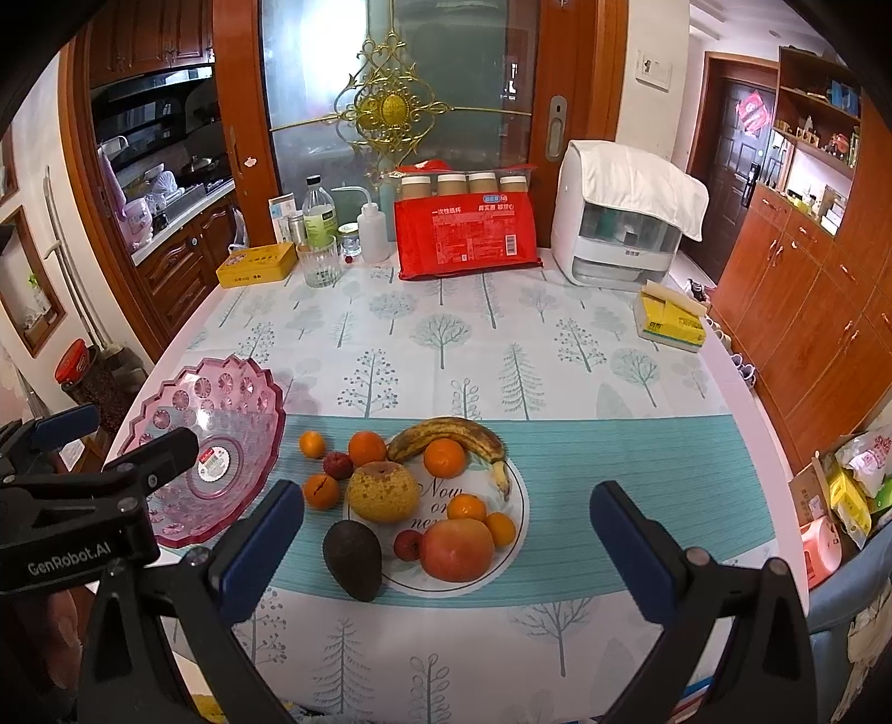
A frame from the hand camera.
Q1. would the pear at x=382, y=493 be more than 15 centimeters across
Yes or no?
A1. no

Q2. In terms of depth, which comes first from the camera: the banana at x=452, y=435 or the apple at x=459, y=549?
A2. The apple is in front.

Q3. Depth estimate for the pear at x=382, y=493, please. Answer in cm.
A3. Its depth is about 31 centimeters.

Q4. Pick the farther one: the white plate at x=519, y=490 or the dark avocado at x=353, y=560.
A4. The more distant is the white plate.

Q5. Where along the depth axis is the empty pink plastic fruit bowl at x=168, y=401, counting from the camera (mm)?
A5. It's about 379 millimeters away.

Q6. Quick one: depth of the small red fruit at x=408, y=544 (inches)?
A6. Estimated at 12 inches.

